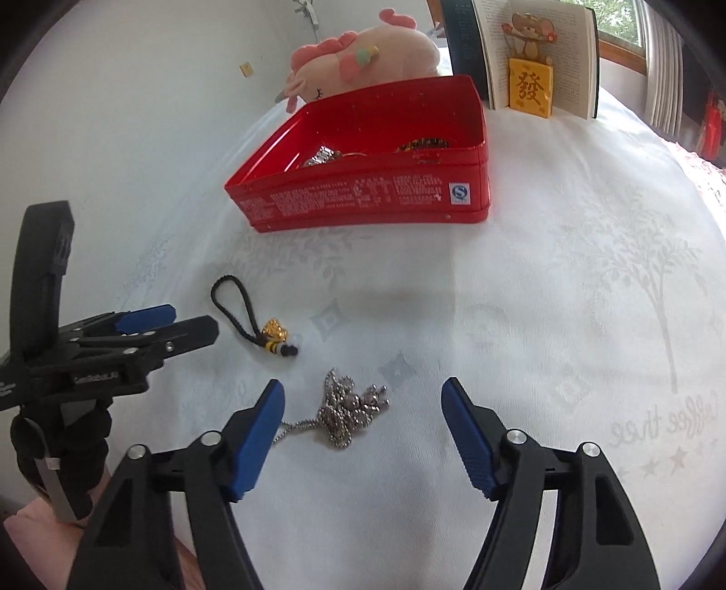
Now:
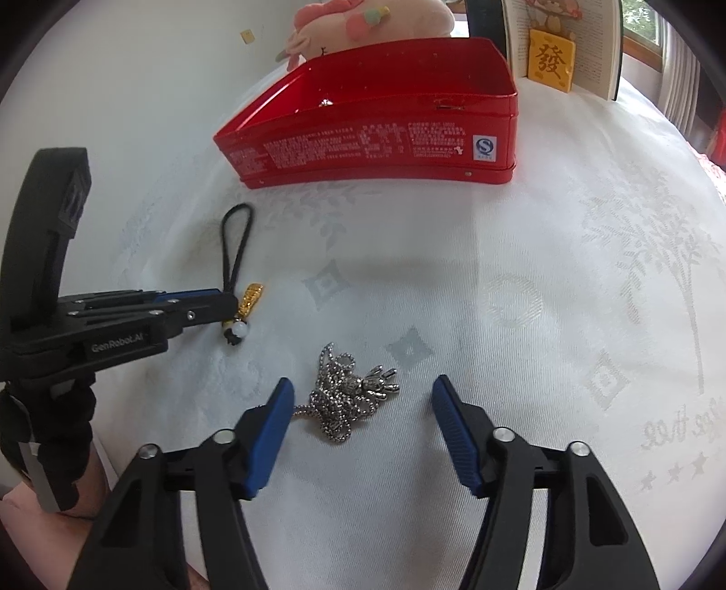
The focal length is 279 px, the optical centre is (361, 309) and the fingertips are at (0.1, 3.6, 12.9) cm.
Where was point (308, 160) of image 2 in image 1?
[310, 209]
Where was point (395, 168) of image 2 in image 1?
[384, 215]
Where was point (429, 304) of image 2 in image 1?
[414, 333]
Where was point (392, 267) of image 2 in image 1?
[383, 303]
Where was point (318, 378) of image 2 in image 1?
[324, 396]
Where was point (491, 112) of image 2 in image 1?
[463, 162]
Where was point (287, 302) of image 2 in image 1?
[298, 335]
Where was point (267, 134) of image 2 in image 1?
[273, 187]
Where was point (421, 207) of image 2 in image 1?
[408, 249]
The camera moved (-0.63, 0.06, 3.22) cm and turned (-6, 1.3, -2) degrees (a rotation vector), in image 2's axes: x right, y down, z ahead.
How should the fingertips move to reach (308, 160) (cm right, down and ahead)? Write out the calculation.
Same point in image 1: (310, 209)
Lens distortion: too large to triangulate
Estimated depth ≈ 19.6 cm
Right of the camera ≈ -4.2 cm
Down from the camera ≈ -11.8 cm
Offset = (right, down, depth) - fingertips = (-4.2, -11.8, 19.6) - (0.1, 3.6, 12.9) = (-4.3, -15.4, 6.7) cm
If I closed now, would that point be between the fingertips? no
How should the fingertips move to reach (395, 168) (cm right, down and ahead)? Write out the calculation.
Same point in image 1: (384, 215)
Lens distortion: too large to triangulate
Estimated depth ≈ 18.2 cm
Right of the camera ≈ 2.4 cm
Down from the camera ≈ -10.2 cm
Offset = (right, down, depth) - fingertips = (2.4, -10.2, 18.2) - (0.1, 3.6, 12.9) = (2.3, -13.8, 5.3) cm
If I closed now, would that point be between the fingertips? no
